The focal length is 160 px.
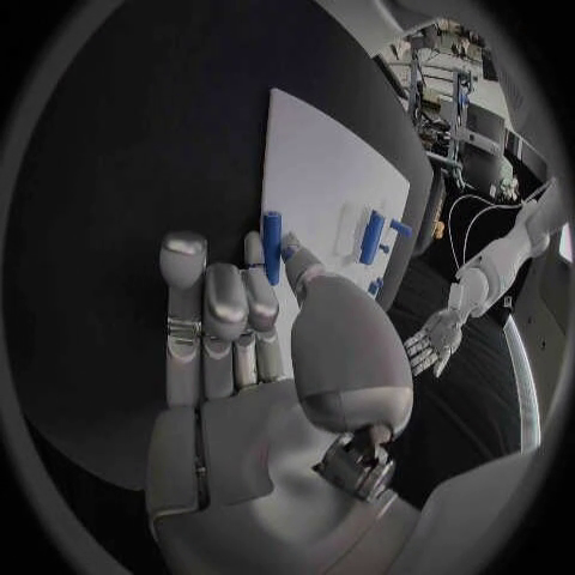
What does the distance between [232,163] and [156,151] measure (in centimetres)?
5.2

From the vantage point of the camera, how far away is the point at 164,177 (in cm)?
7.6

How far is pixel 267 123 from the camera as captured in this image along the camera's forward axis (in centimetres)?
9.4

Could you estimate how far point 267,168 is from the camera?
0.11m

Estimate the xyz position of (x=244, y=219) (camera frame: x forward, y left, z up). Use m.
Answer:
(0.121, 0.030, 0.043)

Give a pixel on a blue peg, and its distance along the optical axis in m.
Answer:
(271, 230), 0.123 m

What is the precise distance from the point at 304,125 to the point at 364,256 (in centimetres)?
15.6

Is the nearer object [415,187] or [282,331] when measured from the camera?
[282,331]

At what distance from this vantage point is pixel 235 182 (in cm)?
10.4

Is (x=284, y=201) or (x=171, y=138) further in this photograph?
(x=284, y=201)

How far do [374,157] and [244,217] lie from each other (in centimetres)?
19.0

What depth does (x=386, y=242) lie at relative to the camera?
297 millimetres

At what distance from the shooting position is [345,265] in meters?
0.23

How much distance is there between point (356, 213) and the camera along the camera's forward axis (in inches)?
7.61

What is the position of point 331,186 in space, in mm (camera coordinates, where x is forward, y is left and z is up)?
(151, -50, 84)

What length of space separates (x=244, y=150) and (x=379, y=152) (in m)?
0.21

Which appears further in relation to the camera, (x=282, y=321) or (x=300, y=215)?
(x=282, y=321)

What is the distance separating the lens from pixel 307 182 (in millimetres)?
134
